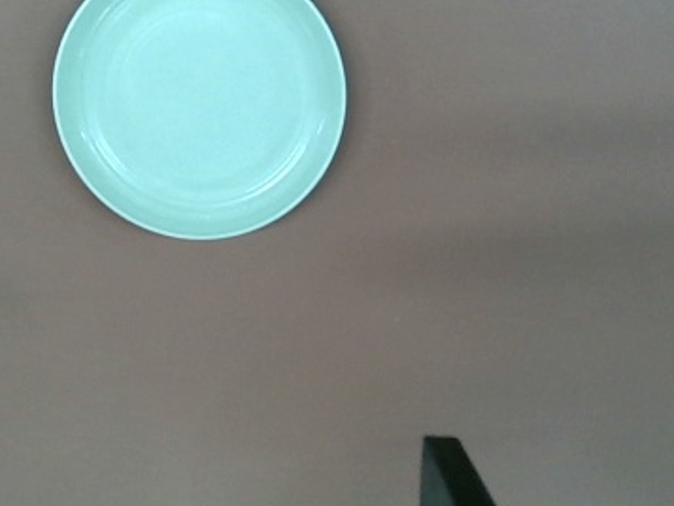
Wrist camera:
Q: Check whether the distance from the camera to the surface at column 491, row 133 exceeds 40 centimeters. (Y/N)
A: Y
